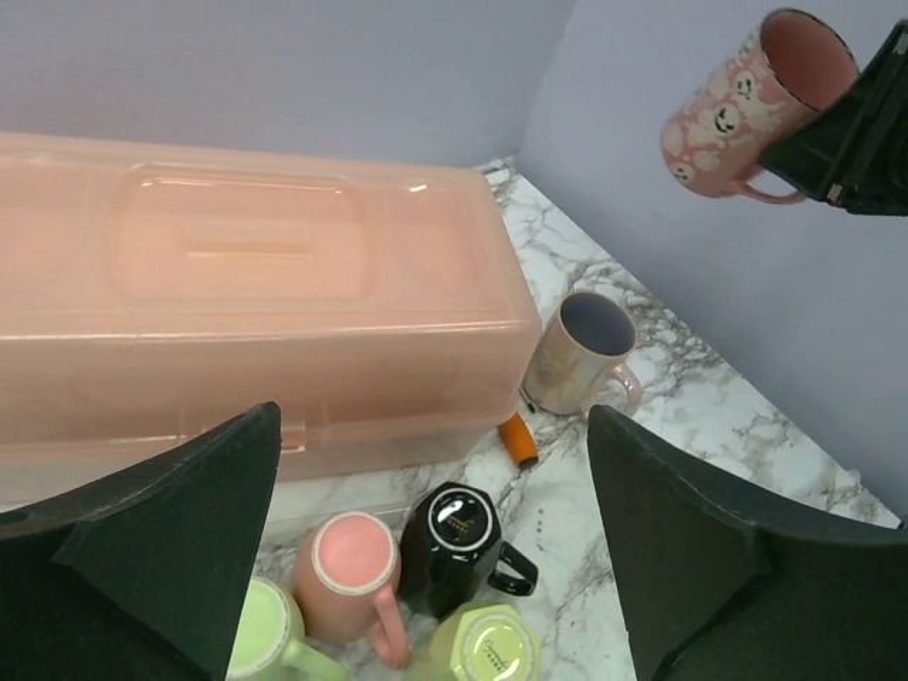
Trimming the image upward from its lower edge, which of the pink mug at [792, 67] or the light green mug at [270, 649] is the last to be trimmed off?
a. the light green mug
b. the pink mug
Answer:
b
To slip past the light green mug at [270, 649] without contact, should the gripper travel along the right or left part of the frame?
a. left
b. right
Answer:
b
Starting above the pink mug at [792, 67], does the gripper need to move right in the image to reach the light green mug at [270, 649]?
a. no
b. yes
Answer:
a
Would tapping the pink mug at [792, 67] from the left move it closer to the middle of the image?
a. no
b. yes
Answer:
a
